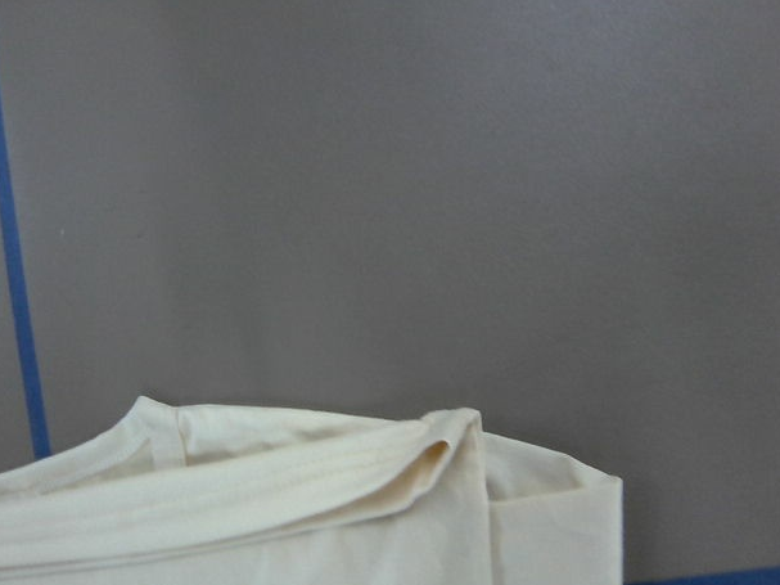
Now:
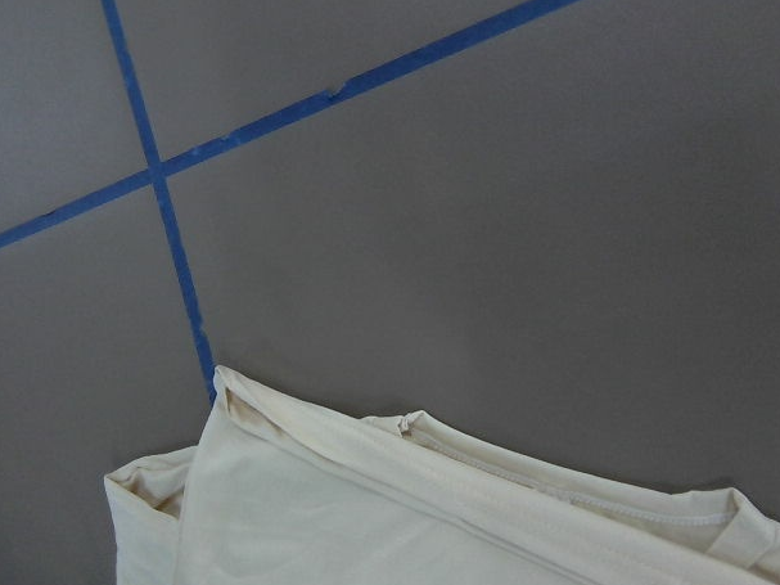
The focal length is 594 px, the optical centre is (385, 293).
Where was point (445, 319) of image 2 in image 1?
out of view
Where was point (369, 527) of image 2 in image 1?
out of view
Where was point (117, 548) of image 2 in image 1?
out of view
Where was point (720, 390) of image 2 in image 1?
out of view
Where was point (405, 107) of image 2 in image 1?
out of view
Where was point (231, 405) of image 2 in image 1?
out of view
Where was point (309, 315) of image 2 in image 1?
out of view
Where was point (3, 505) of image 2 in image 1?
out of view
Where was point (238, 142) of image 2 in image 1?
out of view
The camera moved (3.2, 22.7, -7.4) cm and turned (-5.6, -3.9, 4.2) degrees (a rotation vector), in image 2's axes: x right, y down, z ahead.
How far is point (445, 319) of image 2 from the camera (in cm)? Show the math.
Same point in image 1: out of view, so can't triangulate
Depth ≈ 31.8 cm
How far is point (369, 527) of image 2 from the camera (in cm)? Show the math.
Same point in image 1: out of view, so can't triangulate
Depth ≈ 33.6 cm
